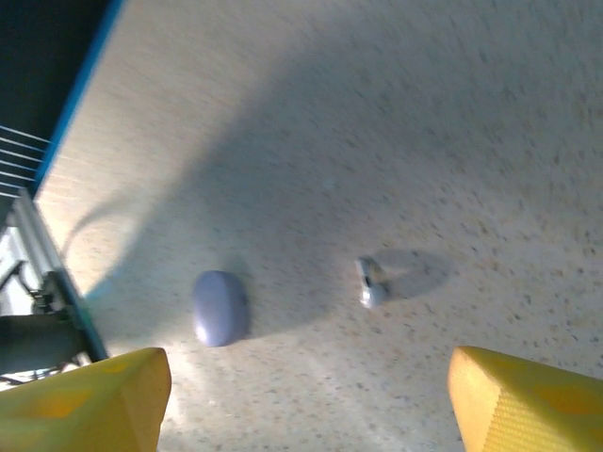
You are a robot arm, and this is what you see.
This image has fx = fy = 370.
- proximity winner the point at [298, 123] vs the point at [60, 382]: The point at [60, 382].
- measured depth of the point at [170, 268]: 357 millimeters.
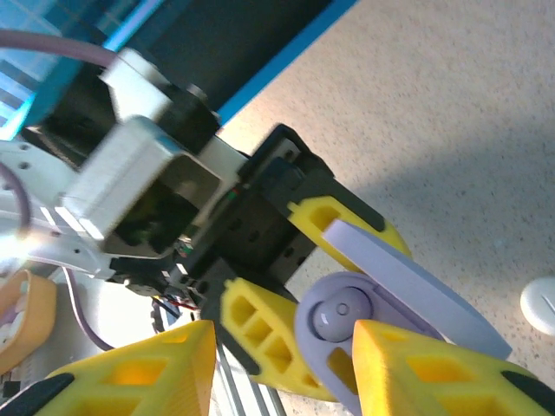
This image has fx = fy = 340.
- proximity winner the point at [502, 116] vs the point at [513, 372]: The point at [513, 372].
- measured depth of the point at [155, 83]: 123 millimeters.
